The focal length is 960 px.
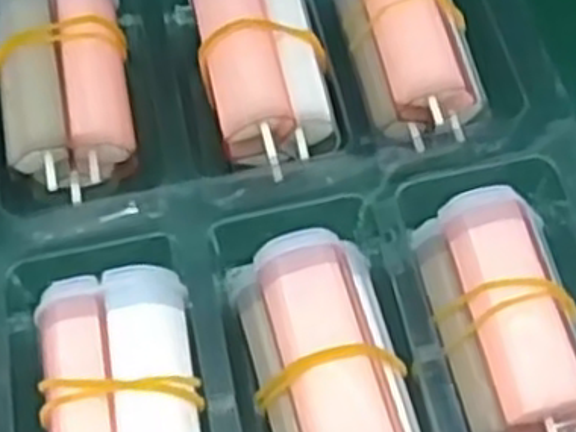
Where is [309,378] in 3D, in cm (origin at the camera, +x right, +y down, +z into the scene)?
(0.6, 3.8, 23.3)

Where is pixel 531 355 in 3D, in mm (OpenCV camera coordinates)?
(59, 33, 232)

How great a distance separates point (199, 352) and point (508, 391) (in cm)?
7.6

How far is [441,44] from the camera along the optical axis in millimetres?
278

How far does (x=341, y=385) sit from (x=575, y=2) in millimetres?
233

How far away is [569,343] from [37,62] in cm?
16.3

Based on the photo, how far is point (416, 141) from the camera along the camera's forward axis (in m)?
0.28

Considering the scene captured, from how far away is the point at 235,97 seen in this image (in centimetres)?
27.1

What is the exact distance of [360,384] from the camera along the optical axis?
233mm

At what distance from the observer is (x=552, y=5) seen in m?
0.40

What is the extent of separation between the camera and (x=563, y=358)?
0.23 metres

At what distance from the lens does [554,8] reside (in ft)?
1.31

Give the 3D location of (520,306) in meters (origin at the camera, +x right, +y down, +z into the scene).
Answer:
(0.058, 0.022, 0.236)

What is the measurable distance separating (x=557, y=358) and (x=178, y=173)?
4.39 inches

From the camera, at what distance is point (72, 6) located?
0.936 feet

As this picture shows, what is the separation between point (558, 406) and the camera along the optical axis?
226 millimetres
